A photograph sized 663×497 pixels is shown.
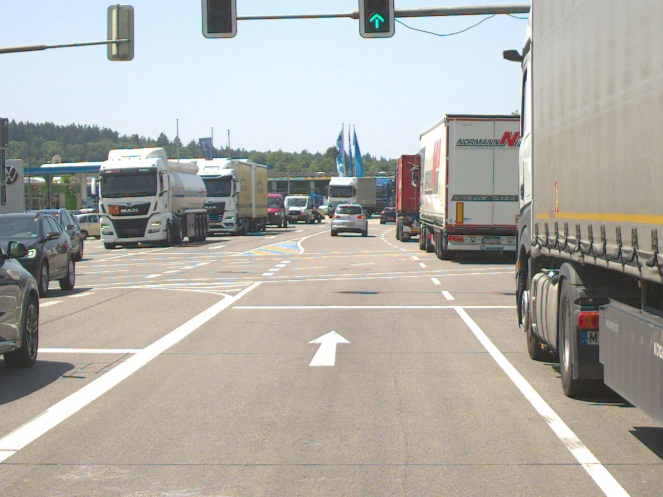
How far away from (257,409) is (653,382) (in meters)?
4.13

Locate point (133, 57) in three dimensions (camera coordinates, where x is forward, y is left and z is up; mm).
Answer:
(44271, 4805, 4620)

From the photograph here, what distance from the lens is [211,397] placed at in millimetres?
15104

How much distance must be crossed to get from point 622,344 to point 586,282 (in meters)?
0.80

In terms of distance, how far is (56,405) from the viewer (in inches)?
567

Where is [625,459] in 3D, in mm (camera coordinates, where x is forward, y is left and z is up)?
(11217, -1821, -1301)

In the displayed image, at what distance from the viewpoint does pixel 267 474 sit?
34.5 ft

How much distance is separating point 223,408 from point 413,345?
6.53 meters

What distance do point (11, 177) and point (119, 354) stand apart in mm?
61061

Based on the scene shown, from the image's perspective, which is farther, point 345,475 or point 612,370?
point 612,370

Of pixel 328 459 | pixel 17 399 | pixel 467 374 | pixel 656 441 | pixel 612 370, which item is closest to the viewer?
pixel 328 459

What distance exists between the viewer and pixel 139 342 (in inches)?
828

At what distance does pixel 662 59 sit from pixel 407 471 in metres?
2.84

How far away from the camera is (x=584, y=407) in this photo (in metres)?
14.2

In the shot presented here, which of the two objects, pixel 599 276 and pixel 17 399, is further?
pixel 17 399

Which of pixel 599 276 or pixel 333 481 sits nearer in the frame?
pixel 333 481

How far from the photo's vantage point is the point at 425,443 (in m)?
12.2

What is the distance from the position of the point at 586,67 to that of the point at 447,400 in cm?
291

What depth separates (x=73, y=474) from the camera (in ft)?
35.2

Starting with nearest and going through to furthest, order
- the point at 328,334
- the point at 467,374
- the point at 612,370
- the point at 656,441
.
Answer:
the point at 656,441 < the point at 612,370 < the point at 467,374 < the point at 328,334

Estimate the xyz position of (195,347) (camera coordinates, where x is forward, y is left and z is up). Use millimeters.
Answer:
(20306, 1514, -1101)

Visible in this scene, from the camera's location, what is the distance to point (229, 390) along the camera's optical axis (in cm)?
1565

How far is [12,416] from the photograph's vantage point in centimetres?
1347
